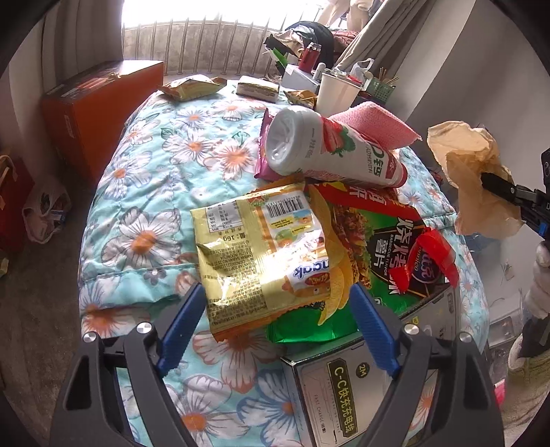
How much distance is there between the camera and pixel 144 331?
0.210ft

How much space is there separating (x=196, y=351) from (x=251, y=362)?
39 millimetres

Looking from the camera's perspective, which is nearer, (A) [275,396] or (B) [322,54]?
(A) [275,396]

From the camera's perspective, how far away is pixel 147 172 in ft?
0.573

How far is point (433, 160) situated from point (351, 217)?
1.770m

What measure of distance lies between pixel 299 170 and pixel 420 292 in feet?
0.577

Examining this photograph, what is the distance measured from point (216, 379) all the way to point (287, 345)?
2.25 inches

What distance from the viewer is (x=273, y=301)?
11.7 cm

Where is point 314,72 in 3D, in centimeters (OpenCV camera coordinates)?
(21.9, -88.1, 91.3)

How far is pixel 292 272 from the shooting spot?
122 millimetres

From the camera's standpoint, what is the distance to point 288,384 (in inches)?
4.27

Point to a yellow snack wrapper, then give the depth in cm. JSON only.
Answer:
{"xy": [261, 254], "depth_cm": 13.5}

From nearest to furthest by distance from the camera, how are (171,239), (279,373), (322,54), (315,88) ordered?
(279,373) → (171,239) → (315,88) → (322,54)

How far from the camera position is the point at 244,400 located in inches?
4.25

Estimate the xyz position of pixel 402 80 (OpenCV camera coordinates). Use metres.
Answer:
(0.847, -1.007, 0.947)

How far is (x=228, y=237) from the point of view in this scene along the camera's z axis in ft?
0.463

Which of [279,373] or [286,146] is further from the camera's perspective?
[286,146]

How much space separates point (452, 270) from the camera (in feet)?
0.510
